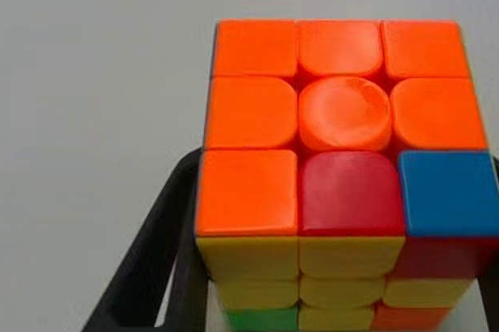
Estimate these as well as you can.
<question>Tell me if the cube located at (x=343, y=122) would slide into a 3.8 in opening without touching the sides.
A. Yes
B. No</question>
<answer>A. Yes</answer>
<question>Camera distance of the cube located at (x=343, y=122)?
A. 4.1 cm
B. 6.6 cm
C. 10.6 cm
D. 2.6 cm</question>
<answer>C. 10.6 cm</answer>
